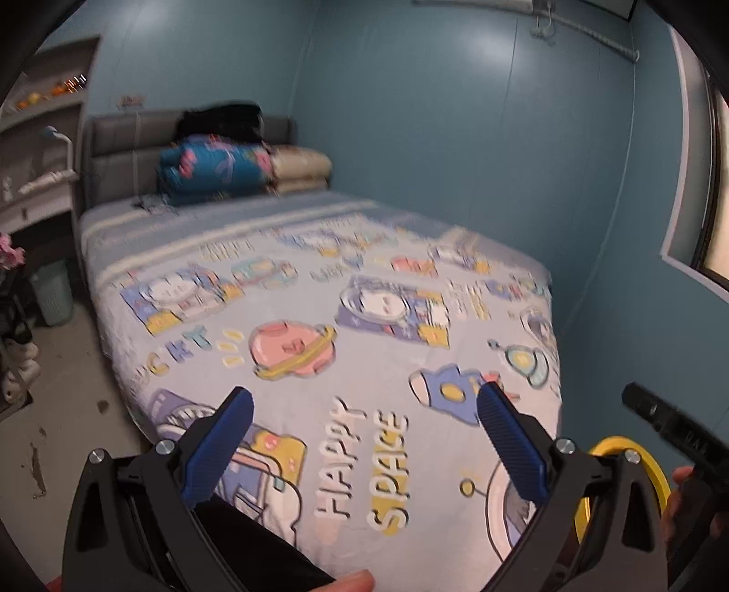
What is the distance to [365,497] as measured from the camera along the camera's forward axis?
267mm

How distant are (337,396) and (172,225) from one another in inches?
42.50

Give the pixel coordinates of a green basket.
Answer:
(53, 292)

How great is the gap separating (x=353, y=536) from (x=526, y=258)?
5.459 feet

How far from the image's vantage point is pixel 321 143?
6.792 ft

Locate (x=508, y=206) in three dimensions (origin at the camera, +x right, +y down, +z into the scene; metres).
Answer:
(0.917, -0.660, 1.530)

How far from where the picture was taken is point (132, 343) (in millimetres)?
385

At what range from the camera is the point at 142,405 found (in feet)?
0.988

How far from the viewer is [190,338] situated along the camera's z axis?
433mm

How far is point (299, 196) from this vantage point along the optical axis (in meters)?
1.724

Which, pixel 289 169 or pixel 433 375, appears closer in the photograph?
pixel 433 375

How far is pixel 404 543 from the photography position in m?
0.224

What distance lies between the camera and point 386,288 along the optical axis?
0.751m

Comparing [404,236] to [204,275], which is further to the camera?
[404,236]

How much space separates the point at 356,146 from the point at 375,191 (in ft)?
1.353

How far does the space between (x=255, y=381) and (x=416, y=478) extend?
0.880 ft

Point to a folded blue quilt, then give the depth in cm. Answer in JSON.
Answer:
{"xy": [214, 169], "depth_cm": 117.6}

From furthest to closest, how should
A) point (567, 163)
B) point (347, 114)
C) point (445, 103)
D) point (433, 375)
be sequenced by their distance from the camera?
point (347, 114)
point (445, 103)
point (567, 163)
point (433, 375)

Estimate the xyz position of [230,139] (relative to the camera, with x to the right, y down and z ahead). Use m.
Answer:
(-0.779, -0.989, 1.272)
